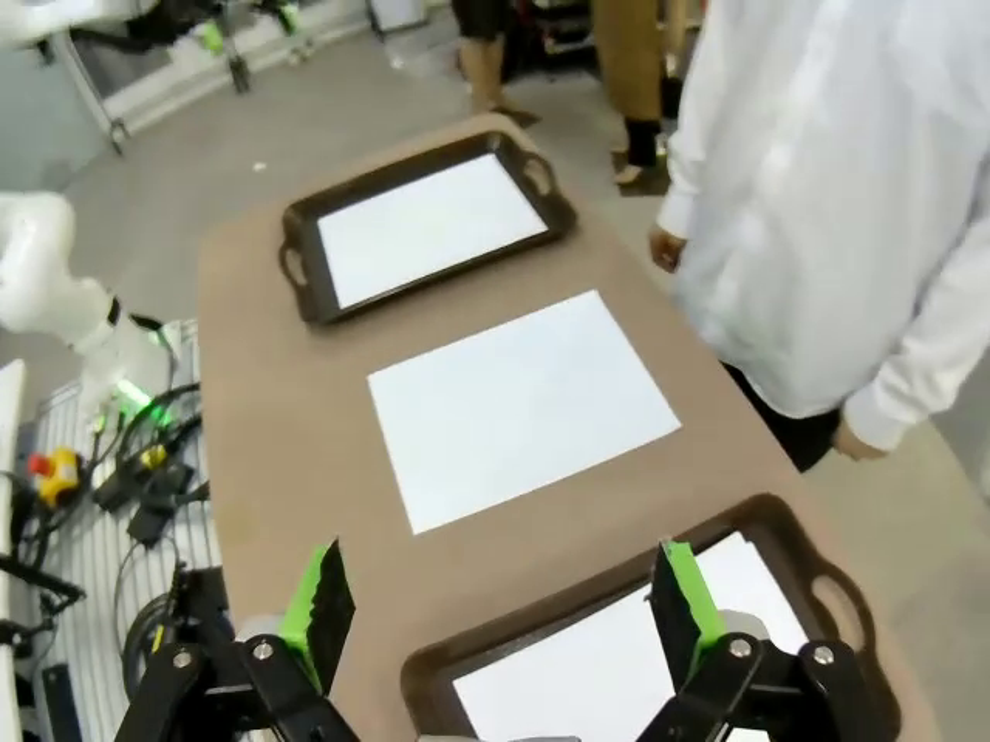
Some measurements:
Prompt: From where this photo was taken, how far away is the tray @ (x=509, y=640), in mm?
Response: approximately 465 millimeters

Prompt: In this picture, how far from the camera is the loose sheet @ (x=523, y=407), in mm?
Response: approximately 600 millimeters

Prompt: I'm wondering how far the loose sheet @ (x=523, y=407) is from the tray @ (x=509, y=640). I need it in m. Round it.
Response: approximately 0.25 meters

